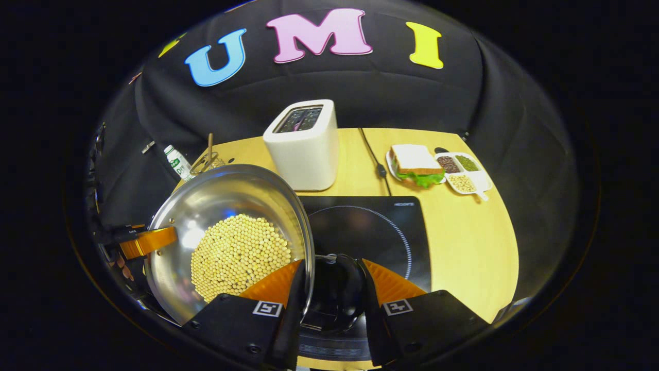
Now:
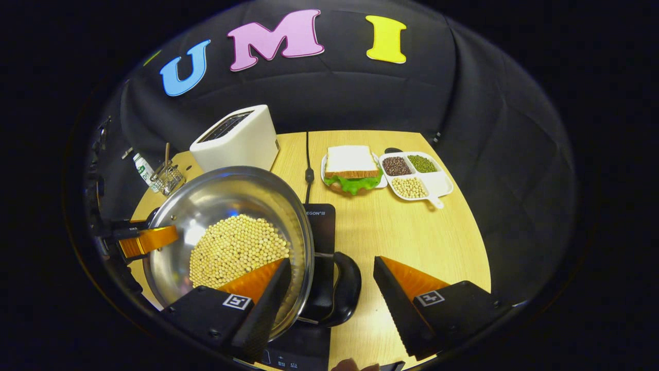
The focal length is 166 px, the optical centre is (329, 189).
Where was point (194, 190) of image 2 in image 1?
moved
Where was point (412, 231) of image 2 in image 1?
[467, 218]
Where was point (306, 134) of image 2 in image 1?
[359, 130]
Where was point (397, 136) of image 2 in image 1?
[440, 137]
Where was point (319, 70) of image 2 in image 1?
[366, 70]
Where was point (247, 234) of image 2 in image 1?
moved
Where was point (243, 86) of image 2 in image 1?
[289, 79]
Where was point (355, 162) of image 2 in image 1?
[421, 160]
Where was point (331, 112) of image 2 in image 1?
[377, 110]
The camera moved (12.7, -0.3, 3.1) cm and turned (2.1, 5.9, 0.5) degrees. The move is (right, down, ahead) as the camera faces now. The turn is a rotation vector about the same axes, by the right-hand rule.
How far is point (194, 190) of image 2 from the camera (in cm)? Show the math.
Match in image 1: it moved, so can't triangulate
Estimated depth ≈ 20.3 cm
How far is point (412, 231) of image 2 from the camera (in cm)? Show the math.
Match in image 1: (467, 218)
Lens distortion: too large to triangulate
Estimated depth ≈ 25.6 cm
